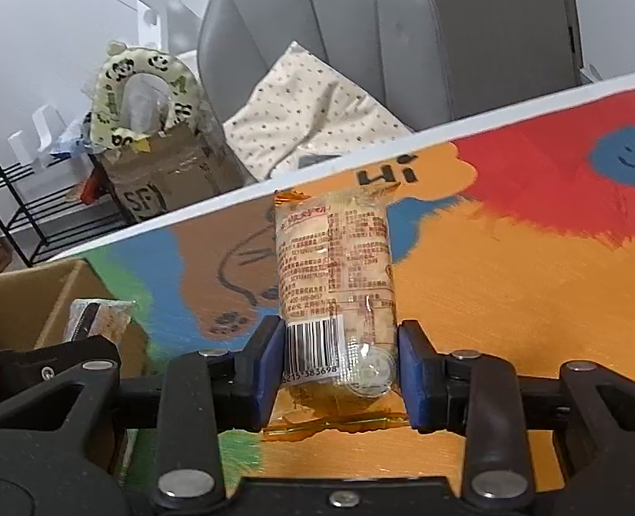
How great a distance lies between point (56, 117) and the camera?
6.217 ft

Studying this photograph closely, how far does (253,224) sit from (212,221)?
5.0 cm

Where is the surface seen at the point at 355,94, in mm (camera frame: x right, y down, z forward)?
(68, -296, 935)

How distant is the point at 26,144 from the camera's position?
1727 mm

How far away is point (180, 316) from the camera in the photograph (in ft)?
1.294

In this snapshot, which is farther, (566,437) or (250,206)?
(250,206)

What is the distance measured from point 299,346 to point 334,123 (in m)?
0.849

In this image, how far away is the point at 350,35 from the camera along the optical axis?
36.85 inches

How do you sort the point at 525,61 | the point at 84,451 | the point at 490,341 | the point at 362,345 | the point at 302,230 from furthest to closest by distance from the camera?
the point at 525,61, the point at 490,341, the point at 302,230, the point at 362,345, the point at 84,451

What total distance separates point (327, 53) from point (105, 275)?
2.221ft

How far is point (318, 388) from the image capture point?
13.3cm

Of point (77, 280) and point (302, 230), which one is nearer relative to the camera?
point (302, 230)

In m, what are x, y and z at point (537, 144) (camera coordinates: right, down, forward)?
(0.183, -0.092, 0.411)

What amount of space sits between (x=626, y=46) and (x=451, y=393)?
1.668 metres

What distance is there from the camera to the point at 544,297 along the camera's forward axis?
0.956ft

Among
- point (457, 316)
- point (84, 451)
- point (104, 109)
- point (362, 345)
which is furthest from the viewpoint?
point (104, 109)

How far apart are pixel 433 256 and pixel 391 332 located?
0.222 m

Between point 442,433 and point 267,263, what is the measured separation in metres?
0.204

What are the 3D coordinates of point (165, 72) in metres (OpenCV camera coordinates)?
(-0.460, -0.544, 1.486)

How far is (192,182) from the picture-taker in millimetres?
1737

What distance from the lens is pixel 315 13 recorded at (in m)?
0.943

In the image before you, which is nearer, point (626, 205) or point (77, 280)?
point (77, 280)

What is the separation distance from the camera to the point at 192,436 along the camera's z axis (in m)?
0.072
